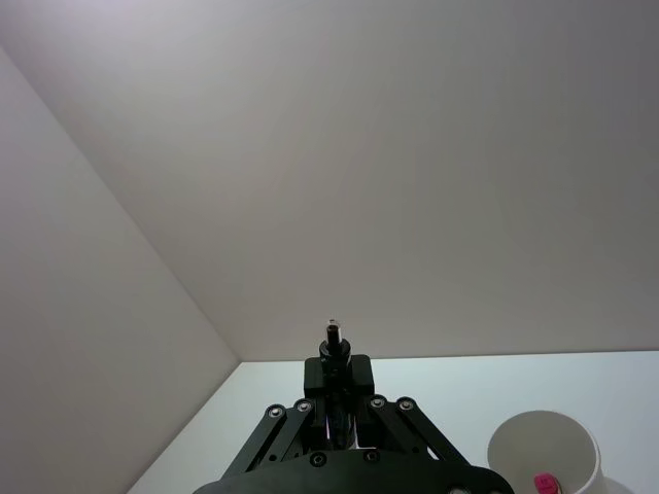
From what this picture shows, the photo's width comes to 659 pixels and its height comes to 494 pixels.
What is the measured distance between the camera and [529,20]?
0.369 meters

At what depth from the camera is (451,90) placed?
43.8 centimetres

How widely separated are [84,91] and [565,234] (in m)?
0.809

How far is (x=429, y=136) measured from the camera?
0.480m

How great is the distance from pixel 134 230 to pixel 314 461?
85.9 cm

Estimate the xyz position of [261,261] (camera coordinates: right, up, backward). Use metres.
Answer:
(-0.127, -0.028, -0.784)

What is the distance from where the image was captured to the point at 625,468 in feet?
1.351

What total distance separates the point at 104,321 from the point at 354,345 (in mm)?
494

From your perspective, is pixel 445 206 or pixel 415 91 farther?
pixel 445 206

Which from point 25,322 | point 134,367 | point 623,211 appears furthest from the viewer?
point 134,367

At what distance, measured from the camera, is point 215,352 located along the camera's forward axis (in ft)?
3.174

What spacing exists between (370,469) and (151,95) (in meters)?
0.686

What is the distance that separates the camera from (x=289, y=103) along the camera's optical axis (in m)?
0.544

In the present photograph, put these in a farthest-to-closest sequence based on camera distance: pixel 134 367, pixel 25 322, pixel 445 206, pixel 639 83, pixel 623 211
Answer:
pixel 134 367
pixel 25 322
pixel 445 206
pixel 623 211
pixel 639 83

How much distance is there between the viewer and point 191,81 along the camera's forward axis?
0.594 metres

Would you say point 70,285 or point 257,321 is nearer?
point 70,285

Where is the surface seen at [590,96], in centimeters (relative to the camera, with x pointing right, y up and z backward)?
(24.9, 14.3, -38.0)

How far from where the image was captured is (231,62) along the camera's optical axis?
1.785 feet

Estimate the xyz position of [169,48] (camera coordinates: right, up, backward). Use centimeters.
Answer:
(-22.6, 28.5, -57.7)

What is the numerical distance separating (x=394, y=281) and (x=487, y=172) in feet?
0.787

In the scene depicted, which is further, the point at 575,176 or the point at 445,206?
the point at 445,206

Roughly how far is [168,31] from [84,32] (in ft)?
0.601

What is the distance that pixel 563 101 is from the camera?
393mm
